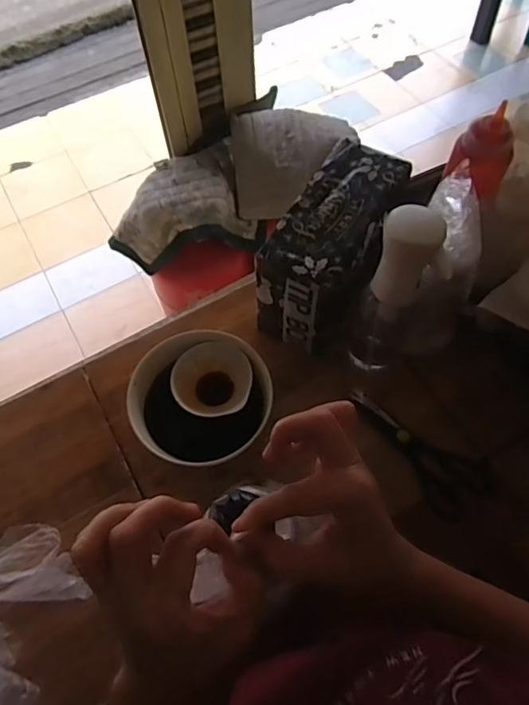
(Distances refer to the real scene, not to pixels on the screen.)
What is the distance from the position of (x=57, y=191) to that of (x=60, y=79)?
70.2 centimetres

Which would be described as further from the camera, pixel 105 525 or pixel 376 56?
pixel 376 56

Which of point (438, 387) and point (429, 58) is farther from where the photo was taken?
point (429, 58)

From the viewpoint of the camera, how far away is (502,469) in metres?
0.638

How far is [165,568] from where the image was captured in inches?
11.04

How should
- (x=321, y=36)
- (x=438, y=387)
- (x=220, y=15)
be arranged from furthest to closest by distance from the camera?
(x=321, y=36), (x=220, y=15), (x=438, y=387)

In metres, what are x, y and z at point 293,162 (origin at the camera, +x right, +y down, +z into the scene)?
(0.073, -0.477, 1.270)

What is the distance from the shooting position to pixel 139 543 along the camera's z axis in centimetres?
27.3

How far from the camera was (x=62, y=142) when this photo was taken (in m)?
2.120

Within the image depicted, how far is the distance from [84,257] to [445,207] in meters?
1.484

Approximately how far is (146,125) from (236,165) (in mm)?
1111

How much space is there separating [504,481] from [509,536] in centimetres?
6.5

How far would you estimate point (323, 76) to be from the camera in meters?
2.209

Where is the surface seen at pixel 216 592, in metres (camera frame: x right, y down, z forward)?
(-0.031, 0.152, 0.320)

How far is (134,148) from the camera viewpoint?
2.103 meters

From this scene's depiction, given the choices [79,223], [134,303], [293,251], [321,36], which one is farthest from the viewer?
[321,36]

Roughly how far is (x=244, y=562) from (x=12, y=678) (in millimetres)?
340

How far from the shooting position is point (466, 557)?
63.8 cm

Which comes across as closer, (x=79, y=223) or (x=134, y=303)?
(x=134, y=303)

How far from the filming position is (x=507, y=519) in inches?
24.13

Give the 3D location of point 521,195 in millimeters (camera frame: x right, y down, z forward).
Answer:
(311, -191, 613)

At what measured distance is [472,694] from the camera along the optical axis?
0.918 feet

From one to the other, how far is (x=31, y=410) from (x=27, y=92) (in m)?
2.144
